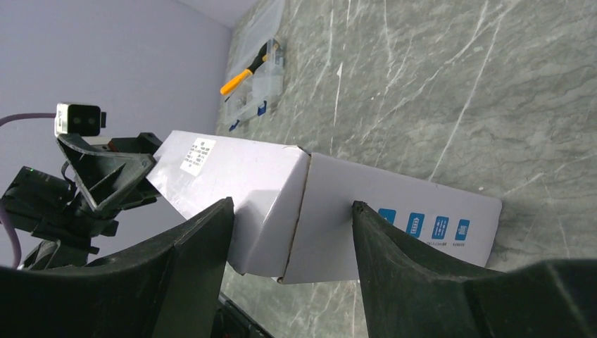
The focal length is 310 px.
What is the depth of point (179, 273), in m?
0.08
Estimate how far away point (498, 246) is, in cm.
25.2
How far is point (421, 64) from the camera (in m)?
0.34
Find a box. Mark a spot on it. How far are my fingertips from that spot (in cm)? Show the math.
Where the fingertips would meet: pixel (292, 206), depth ≈ 14.9 cm
Box: pixel (293, 188), depth ≈ 13.1 cm
Forward = object depth − fingertip depth = 13.1 − 14.9 = -1.8 cm
Right of the fingertips ≈ 0.1 cm
Down from the fingertips ≈ -1.0 cm
Total distance = √(forward² + right² + down²) = √((-1.8)² + 0.1² + (-1.0)²) = 2.1 cm
